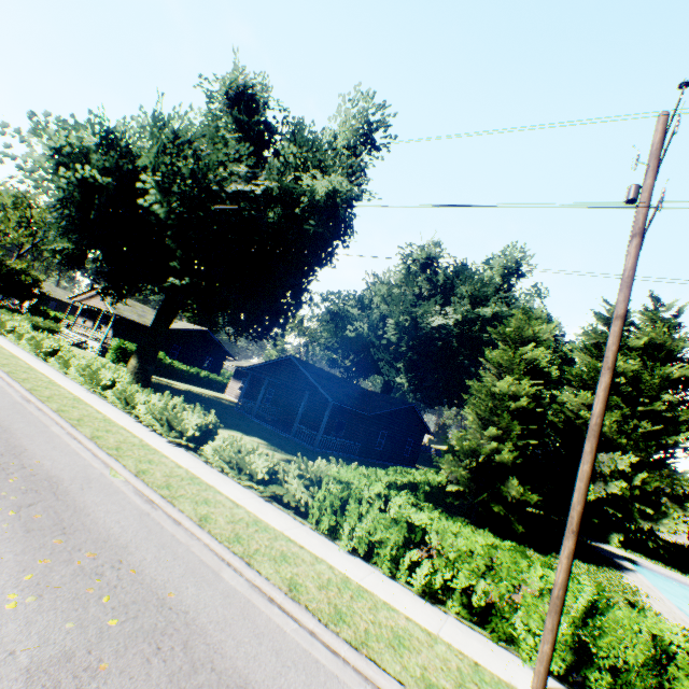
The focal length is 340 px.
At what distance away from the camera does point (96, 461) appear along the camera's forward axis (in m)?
9.06

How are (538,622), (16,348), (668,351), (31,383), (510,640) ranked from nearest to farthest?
(538,622), (510,640), (31,383), (16,348), (668,351)

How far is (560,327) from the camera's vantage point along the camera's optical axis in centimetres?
5775

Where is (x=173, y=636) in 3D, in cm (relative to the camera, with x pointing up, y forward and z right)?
(-378, 446, -221)

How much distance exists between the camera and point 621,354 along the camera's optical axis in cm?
3431

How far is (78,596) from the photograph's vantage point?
454 cm

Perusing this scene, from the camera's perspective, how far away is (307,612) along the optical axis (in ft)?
18.9

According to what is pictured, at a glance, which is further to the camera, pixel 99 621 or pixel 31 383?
pixel 31 383

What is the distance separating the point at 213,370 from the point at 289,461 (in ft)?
105

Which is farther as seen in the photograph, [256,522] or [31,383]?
[31,383]

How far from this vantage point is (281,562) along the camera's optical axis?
7051 mm

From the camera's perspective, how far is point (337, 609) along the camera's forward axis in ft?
20.1

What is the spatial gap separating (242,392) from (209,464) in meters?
18.6

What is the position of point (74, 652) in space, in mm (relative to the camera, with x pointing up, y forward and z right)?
(-3384, 3779, -2958)

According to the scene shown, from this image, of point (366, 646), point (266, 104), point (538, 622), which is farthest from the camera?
point (266, 104)

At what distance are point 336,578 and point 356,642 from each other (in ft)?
5.88

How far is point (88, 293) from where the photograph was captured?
38.7 m

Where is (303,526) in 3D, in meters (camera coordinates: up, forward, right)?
(-4.94, 9.32, -1.12)

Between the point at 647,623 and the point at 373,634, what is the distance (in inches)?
206

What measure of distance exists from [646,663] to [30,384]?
1987cm

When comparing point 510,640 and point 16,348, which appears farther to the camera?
point 16,348

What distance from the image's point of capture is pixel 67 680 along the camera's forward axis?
137 inches

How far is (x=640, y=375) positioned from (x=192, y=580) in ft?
140
